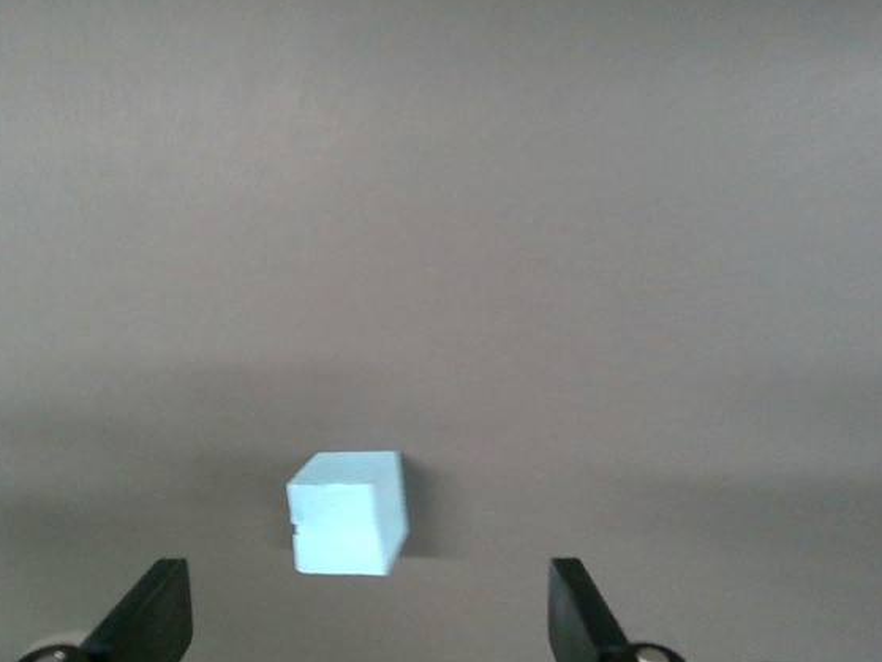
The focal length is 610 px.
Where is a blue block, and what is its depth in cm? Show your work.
Pixel: (346, 496)
Endpoints: (347, 452), (347, 574)
Apparent span = 574 - 452 = 122 px
Physical span ≈ 7.9 cm
Distance = focal length × physical span / apparent span = 610 × 7.9 / 122 = 39.5 cm
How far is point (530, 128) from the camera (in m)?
0.35
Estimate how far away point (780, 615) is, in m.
0.39
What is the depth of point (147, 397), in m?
0.44
